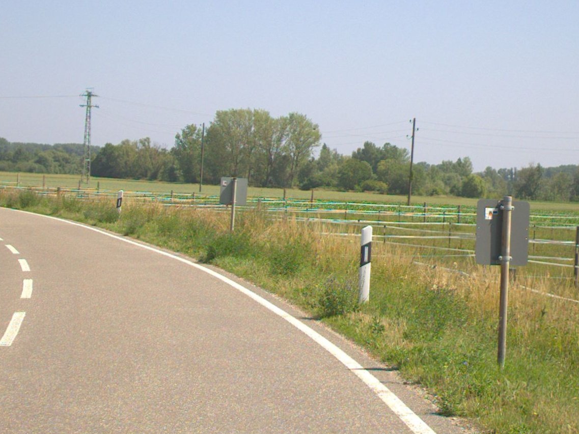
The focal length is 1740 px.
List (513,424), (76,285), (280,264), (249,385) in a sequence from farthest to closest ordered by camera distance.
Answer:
(280,264) > (76,285) > (249,385) > (513,424)

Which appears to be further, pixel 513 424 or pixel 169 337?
pixel 169 337

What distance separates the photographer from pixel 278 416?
1097 centimetres

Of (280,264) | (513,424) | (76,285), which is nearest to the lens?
(513,424)

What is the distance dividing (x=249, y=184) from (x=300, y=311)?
1301 cm

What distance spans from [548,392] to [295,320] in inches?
247

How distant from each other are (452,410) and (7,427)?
2.78m

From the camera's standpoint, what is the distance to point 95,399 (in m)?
11.9

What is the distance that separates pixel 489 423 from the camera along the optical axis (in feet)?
35.3

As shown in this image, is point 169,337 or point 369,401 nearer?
point 369,401

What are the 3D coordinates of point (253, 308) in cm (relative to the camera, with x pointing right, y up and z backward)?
(-40, -102, -1956)

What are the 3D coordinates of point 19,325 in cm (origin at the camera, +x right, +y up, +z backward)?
(-271, -108, -1754)

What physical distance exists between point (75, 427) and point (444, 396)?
2887 millimetres

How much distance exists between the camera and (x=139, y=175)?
4823 cm

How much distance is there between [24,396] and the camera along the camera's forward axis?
1214cm

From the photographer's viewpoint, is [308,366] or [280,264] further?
[280,264]

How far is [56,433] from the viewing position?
408 inches

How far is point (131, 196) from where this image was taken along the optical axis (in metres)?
47.7

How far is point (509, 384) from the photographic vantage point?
40.0 ft

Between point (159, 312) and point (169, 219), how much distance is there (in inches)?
933

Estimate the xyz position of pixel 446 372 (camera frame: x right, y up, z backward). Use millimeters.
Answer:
(1144, -1122, -12662)

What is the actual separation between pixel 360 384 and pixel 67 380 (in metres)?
2.18

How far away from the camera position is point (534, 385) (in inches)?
478
